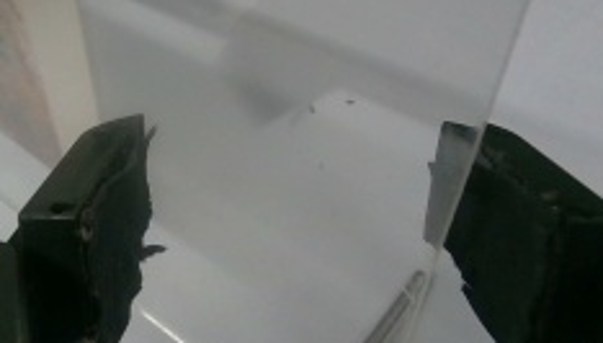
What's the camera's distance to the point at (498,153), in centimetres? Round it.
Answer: The depth is 9 cm.
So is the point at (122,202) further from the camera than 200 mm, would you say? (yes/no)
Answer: No
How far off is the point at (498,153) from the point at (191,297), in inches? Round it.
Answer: About 6 in.
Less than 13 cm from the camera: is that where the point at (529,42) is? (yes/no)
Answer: No
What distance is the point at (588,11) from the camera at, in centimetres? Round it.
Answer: It's 28 cm away.
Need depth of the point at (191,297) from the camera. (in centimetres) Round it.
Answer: Estimated at 20 cm.
